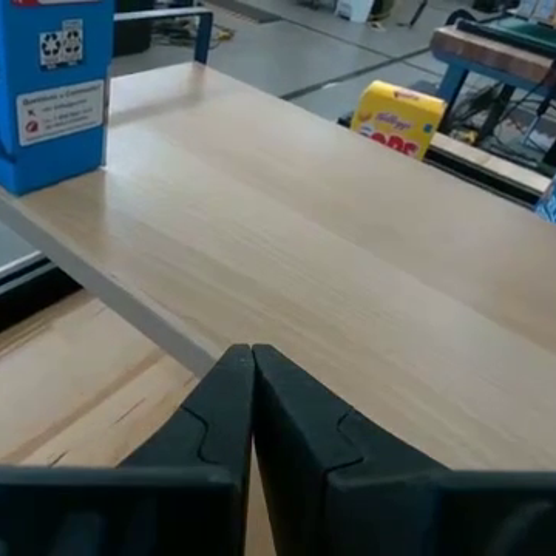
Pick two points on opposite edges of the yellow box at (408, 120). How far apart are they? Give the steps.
Actual size ≈ 7.1 cm
Opposite edges: (360, 101), (435, 131)
Size in the image = √((435 − 360)² + (131 − 101)²) = 81 px
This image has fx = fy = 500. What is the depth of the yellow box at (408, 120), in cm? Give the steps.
Depth = focal length × actual size ÷ size in the image = 500 × 7.1 ÷ 81 = 43.8 cm
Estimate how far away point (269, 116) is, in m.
0.288
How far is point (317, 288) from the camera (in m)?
0.174
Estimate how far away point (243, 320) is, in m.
0.155
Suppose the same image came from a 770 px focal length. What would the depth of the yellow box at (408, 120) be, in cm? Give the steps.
Depth = focal length × actual size ÷ size in the image = 770 × 7.1 ÷ 81 = 67.5 cm
